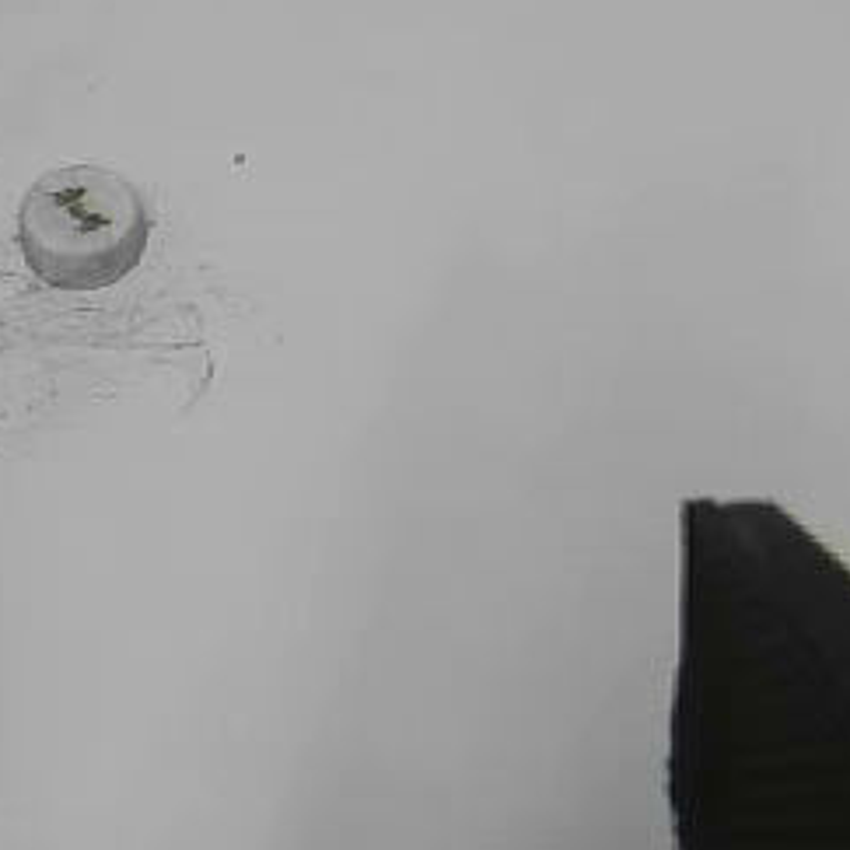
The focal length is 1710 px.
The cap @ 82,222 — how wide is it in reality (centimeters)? It measures about 3.1 cm.
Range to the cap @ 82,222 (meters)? Maybe 0.416 m.
